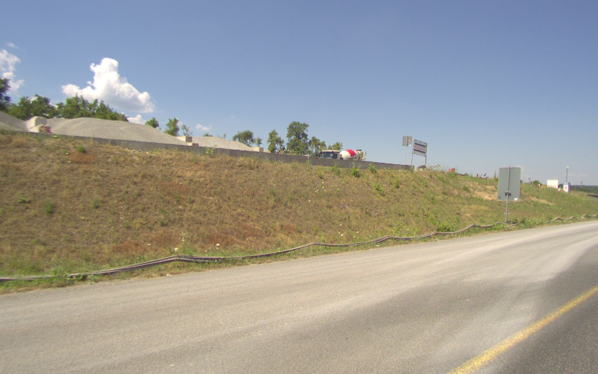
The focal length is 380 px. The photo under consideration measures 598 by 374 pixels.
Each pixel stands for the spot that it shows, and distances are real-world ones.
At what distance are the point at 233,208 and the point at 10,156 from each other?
702cm

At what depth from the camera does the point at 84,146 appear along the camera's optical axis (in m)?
13.5

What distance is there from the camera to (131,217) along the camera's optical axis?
11494 mm

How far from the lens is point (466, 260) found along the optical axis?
9090 mm

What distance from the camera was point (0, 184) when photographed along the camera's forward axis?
34.2 feet

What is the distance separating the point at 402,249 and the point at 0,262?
9.99 metres

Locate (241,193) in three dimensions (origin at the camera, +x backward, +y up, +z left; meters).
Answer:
(-15.21, -0.26, 2.32)

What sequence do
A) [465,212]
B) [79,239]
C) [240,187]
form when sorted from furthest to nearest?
[465,212] → [240,187] → [79,239]

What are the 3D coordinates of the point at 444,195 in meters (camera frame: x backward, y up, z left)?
(-25.88, -0.59, -9.97)

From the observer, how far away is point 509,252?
34.4 feet

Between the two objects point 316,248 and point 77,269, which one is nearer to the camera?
point 77,269

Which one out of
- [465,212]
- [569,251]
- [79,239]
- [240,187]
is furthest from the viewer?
[465,212]

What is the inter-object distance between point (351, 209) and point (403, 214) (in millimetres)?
3478

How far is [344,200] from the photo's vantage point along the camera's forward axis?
1876 centimetres

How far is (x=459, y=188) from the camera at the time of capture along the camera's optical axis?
94.9 feet

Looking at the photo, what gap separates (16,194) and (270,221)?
7711mm

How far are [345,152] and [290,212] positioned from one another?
38.8 meters

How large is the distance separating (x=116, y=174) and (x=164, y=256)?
452 centimetres

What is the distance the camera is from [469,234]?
54.8 ft

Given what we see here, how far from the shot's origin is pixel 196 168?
15381 millimetres

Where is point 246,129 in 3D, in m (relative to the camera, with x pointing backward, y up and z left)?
(-77.66, 11.29, 10.70)

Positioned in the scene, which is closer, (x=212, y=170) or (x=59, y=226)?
(x=59, y=226)

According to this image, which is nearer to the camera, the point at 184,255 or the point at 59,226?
the point at 184,255
